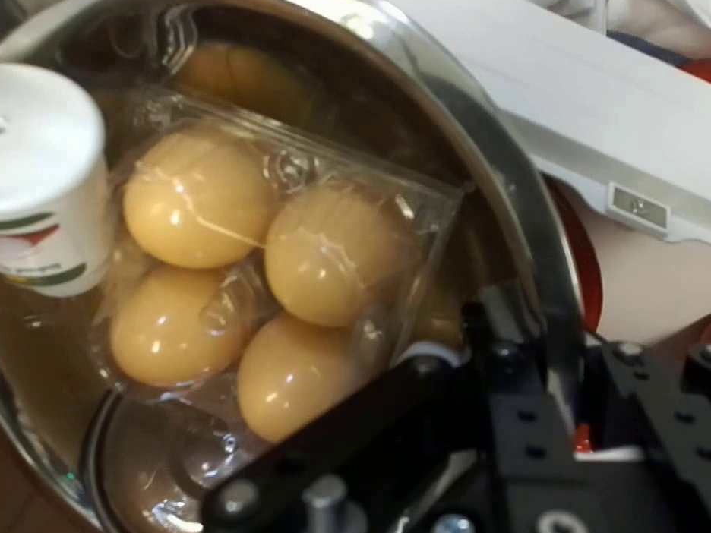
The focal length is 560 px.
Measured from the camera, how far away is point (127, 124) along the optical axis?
0.197 m

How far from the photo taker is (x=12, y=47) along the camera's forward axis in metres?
0.173

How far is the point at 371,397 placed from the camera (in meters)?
0.110

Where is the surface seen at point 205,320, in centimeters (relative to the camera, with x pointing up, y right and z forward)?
(-1.8, -5.1, 19.8)

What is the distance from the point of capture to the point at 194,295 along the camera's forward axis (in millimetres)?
199

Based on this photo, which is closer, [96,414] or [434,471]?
[434,471]

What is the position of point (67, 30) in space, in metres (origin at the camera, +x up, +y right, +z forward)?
(0.070, -0.084, 0.173)

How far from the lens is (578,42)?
0.200 meters

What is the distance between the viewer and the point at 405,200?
18.3cm

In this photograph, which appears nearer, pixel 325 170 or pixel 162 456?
pixel 325 170

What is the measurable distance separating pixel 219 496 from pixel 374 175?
122mm

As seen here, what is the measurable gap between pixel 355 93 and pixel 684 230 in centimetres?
11.6

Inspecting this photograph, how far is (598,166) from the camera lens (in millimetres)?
177

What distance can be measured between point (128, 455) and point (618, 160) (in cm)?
20.9

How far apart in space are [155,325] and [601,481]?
6.00 inches

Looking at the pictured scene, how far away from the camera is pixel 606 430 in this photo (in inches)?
3.91

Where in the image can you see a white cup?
[20, 166]

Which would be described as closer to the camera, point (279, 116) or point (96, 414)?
point (279, 116)
